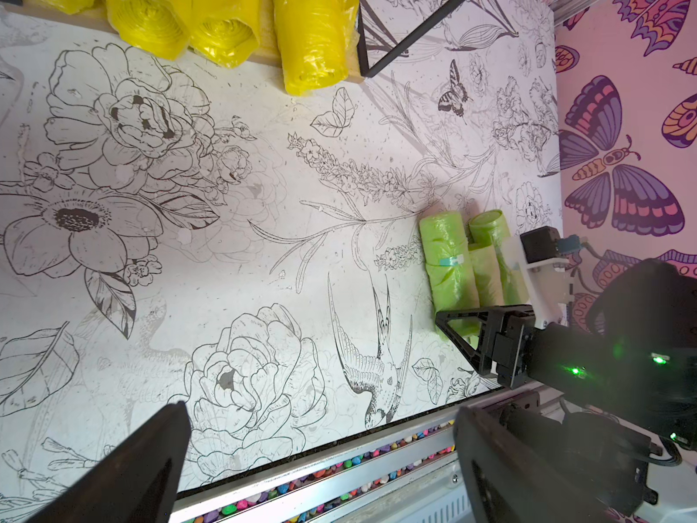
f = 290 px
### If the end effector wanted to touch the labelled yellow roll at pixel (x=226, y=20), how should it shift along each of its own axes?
left 7.2cm, then up 13.6cm, then forward 20.5cm

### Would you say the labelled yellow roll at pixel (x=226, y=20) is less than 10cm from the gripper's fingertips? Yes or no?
no

